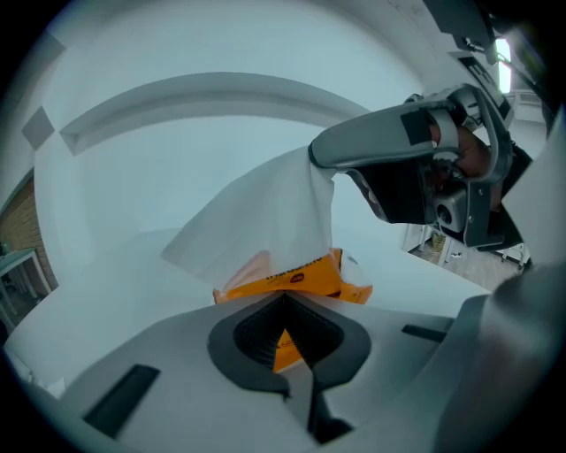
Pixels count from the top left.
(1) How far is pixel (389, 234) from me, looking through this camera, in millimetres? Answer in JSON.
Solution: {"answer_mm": 1293}
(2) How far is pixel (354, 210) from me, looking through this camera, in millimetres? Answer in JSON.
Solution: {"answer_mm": 999}
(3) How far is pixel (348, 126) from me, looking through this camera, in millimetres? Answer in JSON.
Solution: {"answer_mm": 64}
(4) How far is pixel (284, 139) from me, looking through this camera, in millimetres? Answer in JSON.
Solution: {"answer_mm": 694}
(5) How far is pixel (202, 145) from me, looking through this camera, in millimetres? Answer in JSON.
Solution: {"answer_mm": 564}
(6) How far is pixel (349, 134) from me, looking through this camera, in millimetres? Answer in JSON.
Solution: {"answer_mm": 65}
